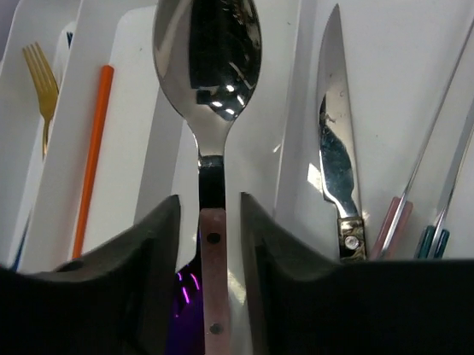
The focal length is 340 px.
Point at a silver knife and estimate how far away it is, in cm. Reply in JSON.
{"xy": [336, 148], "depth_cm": 17.3}
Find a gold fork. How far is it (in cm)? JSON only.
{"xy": [46, 87], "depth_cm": 27.8}
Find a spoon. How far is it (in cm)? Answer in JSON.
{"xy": [207, 39], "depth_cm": 12.1}
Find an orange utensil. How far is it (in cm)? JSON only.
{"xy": [107, 72], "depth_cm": 25.6}
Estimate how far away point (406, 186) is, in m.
0.154
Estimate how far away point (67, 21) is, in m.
0.305
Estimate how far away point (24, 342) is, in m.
0.036
